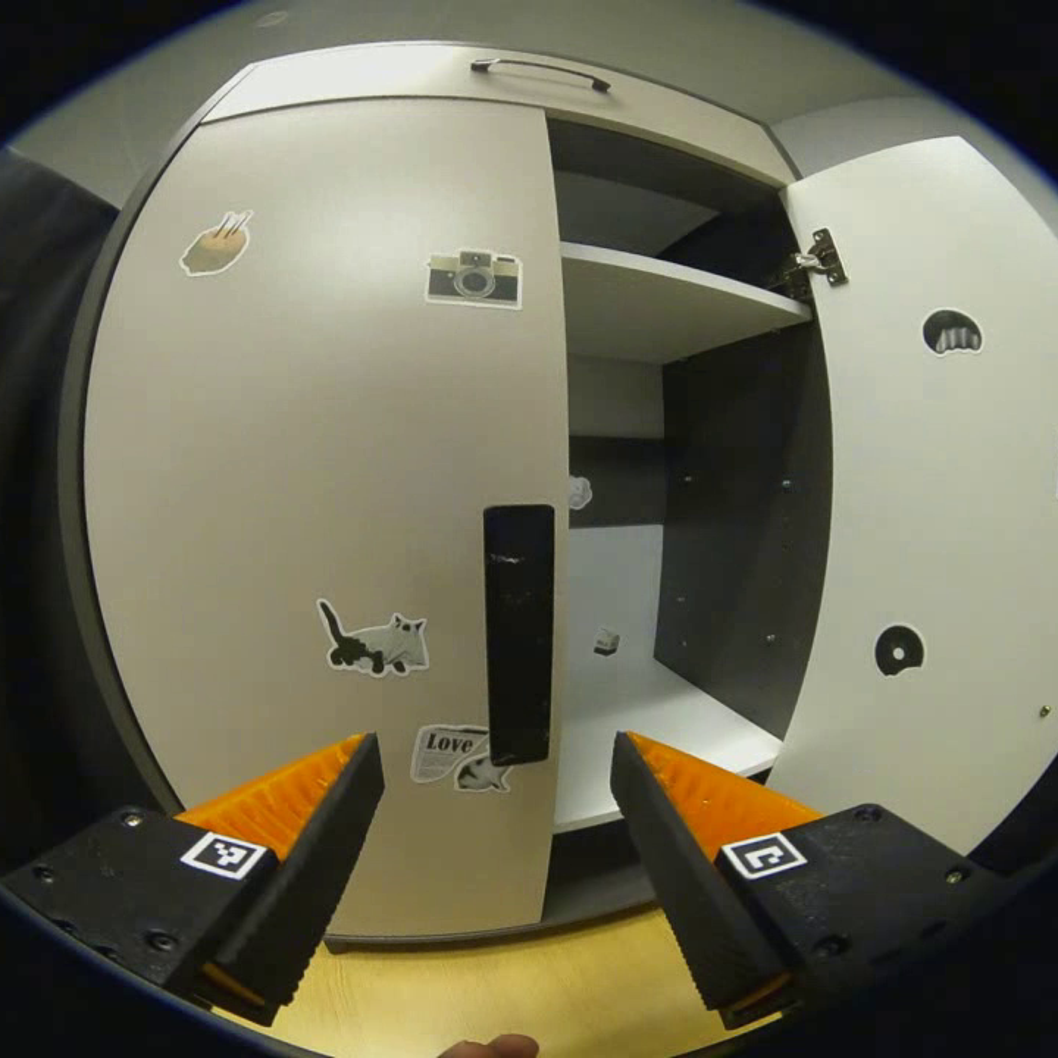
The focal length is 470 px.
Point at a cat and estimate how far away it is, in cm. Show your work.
Pixel: (375, 647)
Endpoints: (326, 634), (426, 653)
Span in pixels = √((426 − 326)² + (653 − 634)²) = 102 px
Real span ≈ 5.0 cm
Depth = focal length × real span ÷ span in pixels = 470 × 5.0 ÷ 102 = 23.0 cm
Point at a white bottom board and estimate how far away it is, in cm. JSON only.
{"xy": [653, 722], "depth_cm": 42.7}
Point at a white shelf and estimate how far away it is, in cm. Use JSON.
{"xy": [667, 301], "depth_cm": 31.6}
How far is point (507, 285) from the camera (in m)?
0.205
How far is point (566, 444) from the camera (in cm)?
22.3
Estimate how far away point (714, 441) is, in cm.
45.0
